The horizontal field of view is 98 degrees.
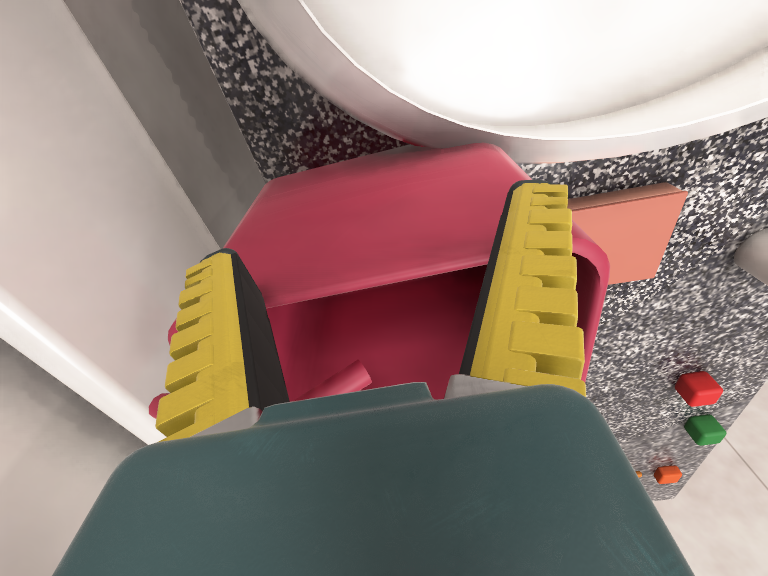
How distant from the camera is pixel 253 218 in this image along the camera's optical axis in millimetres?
258

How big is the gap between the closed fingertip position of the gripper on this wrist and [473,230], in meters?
0.062

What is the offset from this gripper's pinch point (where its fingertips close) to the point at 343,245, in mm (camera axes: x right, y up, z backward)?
(-19, 7, -54)

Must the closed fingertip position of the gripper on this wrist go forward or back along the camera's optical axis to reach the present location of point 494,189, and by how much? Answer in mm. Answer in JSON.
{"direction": "forward", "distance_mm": 64}

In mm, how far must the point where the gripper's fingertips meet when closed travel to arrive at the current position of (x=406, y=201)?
90

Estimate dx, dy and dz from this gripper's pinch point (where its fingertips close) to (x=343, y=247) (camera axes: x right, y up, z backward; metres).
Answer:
(-0.018, 0.006, -0.052)

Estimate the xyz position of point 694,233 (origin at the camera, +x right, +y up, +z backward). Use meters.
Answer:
(0.434, 0.076, -0.470)

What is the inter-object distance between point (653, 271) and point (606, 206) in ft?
0.472

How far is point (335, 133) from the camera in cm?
37.8

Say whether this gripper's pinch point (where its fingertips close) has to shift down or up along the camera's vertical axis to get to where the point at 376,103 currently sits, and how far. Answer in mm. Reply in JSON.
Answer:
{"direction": "up", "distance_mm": 122}

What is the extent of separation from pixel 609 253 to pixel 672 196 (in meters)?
0.089

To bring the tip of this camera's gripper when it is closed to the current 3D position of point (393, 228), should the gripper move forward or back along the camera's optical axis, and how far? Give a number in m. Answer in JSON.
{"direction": "forward", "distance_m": 0.055}

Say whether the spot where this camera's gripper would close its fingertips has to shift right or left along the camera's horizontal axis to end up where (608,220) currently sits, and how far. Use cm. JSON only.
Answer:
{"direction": "right", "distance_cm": 28.1}

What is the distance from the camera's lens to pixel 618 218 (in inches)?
16.26

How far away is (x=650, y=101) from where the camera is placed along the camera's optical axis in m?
0.351

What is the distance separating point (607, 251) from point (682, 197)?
95 mm

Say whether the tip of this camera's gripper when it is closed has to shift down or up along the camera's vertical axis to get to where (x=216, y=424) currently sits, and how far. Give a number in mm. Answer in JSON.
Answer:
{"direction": "down", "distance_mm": 44}

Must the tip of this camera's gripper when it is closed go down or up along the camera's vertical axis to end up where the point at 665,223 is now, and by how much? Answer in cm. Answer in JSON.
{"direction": "up", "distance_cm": 6.3}

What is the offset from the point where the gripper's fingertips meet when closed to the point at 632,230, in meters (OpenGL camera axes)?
(0.318, 0.055, -0.285)

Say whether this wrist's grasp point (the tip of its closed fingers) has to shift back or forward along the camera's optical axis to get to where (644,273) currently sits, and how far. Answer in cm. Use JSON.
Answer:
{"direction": "forward", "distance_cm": 32.8}
